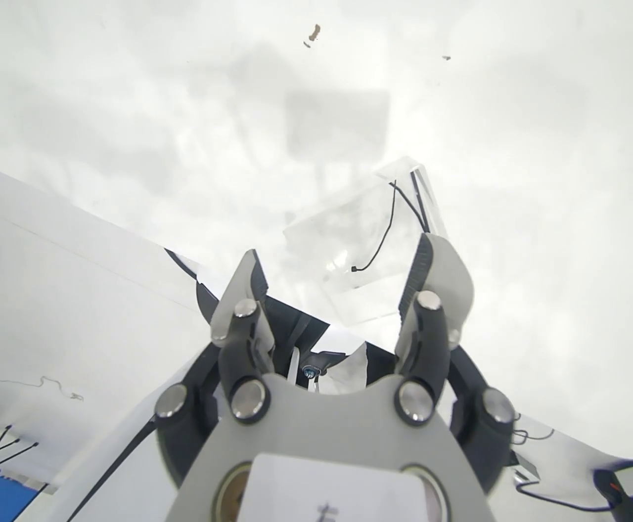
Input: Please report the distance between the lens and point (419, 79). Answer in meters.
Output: About 0.130 m from the camera.
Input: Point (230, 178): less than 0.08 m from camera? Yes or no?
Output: no
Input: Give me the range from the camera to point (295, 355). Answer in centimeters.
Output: I'd estimate 64.3 cm.
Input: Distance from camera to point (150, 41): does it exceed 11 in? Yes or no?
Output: no
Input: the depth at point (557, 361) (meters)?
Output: It's about 0.209 m away.
